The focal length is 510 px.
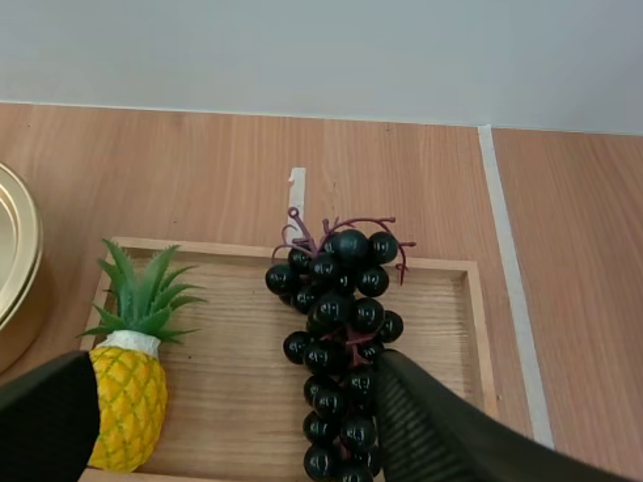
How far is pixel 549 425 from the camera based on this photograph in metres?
0.330

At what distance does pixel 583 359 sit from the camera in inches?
13.90

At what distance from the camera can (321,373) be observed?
0.991 feet

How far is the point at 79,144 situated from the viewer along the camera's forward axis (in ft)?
1.400

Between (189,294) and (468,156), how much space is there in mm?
258

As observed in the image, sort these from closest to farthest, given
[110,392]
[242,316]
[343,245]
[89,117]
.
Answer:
[110,392], [343,245], [242,316], [89,117]

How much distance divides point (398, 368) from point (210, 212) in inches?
12.32

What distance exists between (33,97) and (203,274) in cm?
24.7

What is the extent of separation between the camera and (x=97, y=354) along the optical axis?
0.277m

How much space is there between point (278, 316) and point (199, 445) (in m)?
0.095

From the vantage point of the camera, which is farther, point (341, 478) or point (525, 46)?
point (525, 46)

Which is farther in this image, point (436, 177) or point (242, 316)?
point (436, 177)

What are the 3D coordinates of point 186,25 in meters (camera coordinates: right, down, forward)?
(-0.101, -0.162, 0.374)

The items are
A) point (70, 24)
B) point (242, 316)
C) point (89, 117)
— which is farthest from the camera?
point (89, 117)

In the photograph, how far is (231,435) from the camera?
1.009ft

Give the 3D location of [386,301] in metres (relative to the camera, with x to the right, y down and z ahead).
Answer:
(0.045, 0.042, 0.358)

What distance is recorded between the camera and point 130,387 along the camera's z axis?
0.267 meters

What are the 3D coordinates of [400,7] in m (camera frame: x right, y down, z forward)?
(0.055, -0.164, 0.358)

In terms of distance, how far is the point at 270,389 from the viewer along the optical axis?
1.059ft

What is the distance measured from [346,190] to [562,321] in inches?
7.28

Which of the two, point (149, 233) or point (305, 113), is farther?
point (305, 113)

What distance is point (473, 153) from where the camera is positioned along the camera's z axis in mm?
441

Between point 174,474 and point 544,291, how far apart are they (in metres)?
0.280
